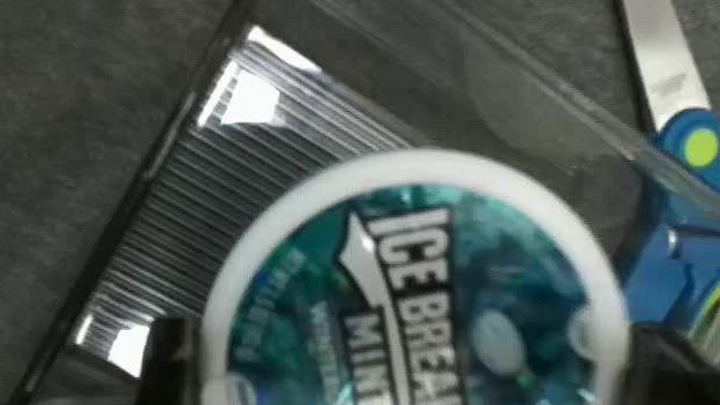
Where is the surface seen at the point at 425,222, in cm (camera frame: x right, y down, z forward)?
(1.2, 0.4, 15.7)

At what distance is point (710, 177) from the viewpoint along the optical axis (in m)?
0.249

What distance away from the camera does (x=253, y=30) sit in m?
0.201

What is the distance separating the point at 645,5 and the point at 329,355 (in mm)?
141

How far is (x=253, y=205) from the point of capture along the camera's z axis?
0.206 m

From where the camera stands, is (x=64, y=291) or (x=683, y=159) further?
(x=683, y=159)

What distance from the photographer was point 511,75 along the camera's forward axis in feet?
0.743

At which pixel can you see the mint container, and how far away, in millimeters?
(412, 342), 157 millimeters

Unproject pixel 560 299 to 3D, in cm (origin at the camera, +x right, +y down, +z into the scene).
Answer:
(3.6, 1.8, 16.1)

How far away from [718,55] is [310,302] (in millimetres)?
157

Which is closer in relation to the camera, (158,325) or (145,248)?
(158,325)

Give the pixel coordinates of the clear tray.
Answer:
(320, 128)

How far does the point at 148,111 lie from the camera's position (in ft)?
0.641

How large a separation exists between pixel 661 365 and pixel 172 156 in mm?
114

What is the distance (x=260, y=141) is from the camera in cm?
20.5

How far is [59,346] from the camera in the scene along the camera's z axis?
0.194m

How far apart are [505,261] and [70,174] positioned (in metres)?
0.100

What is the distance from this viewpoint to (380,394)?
0.513ft

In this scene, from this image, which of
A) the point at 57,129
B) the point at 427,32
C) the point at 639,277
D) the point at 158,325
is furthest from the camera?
the point at 639,277
